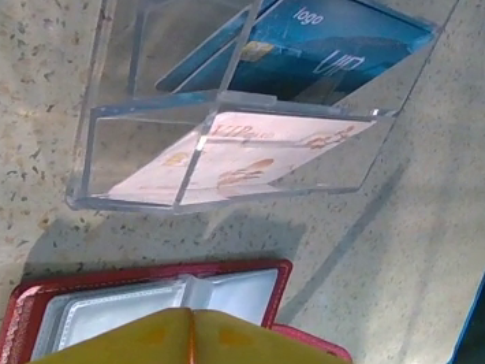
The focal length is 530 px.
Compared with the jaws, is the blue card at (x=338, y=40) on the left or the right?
Right.

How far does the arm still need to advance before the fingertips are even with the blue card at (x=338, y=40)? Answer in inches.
3 in.

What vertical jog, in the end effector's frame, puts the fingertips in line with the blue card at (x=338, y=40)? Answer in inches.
Up 1 in.

